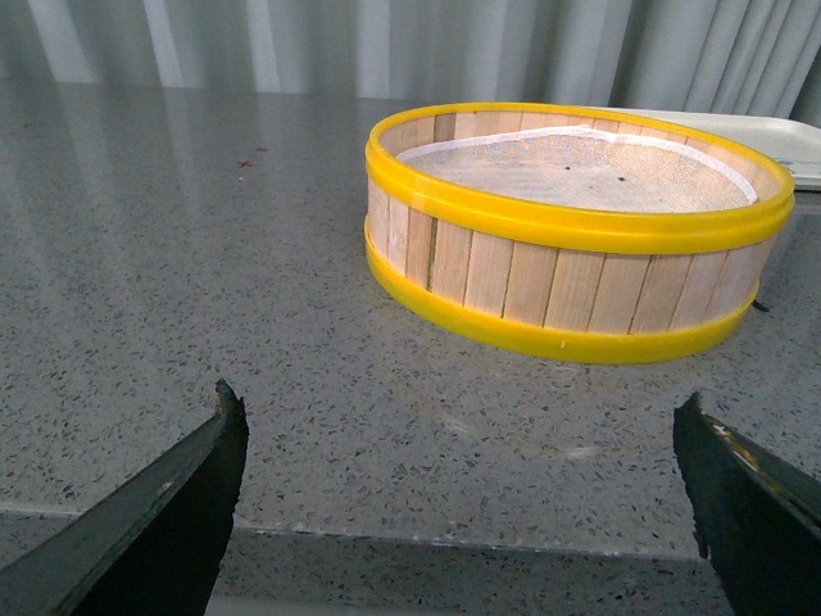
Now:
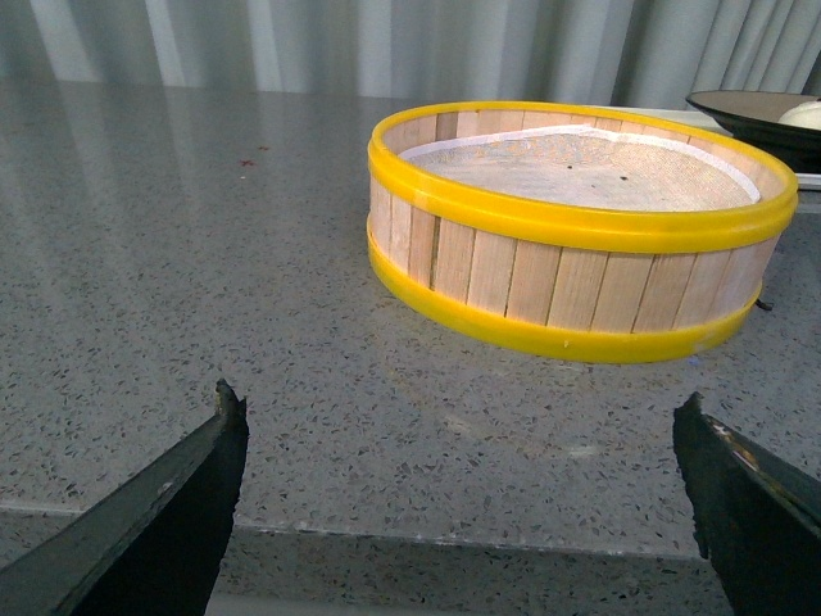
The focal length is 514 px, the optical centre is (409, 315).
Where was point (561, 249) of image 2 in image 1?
[557, 250]
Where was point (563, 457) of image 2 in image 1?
[560, 458]
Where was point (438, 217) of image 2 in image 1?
[435, 218]
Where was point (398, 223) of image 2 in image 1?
[395, 225]
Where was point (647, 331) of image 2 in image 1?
[643, 332]
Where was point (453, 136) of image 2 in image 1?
[451, 137]
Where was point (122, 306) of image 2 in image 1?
[120, 307]
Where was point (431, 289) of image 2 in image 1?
[428, 290]
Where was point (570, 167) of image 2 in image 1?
[568, 168]
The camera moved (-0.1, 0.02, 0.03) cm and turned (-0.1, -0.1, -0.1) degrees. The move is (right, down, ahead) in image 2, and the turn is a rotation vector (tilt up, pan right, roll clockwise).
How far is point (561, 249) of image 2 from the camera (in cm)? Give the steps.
Match in image 1: (557, 250)
Lens distortion: small
With the camera's turn undone = (557, 250) rotated by (0.1, 0.1, 0.1) degrees = (558, 249)
Disparity in x = 558 - 561 = -3 px, too small to triangulate
Depth ≈ 20.0 cm
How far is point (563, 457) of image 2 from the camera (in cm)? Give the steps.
Match in image 1: (560, 458)
Lens distortion: small
With the camera's turn undone = (560, 458) rotated by (0.1, 0.1, 0.1) degrees = (561, 457)
Disparity in x = 561 - 563 = -2 px, too small to triangulate
Depth ≈ 17.7 cm
